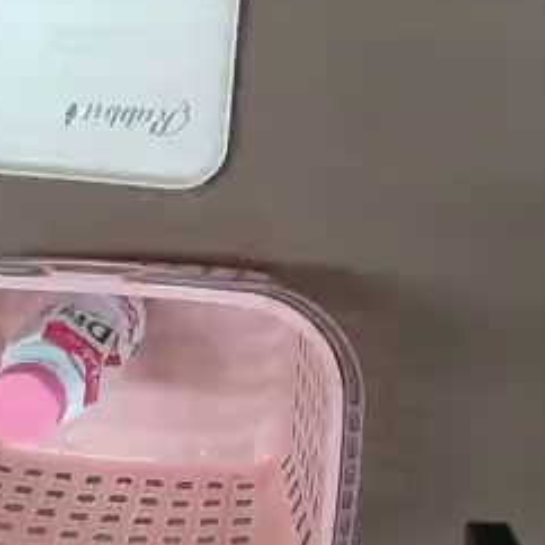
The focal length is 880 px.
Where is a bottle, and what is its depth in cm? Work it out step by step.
Position in the image: (52, 374)
Opposite edges: (34, 332), (92, 402)
Apparent size = √((92 − 34)² + (402 − 332)²) = 91 px
True size ≈ 4.9 cm
Depth = focal length × true size ÷ apparent size = 880 × 4.9 ÷ 91 = 47.4 cm
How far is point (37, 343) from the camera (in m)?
0.47
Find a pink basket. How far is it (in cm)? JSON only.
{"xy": [192, 503], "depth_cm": 61.6}
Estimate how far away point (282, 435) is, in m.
0.64
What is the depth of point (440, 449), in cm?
64.5
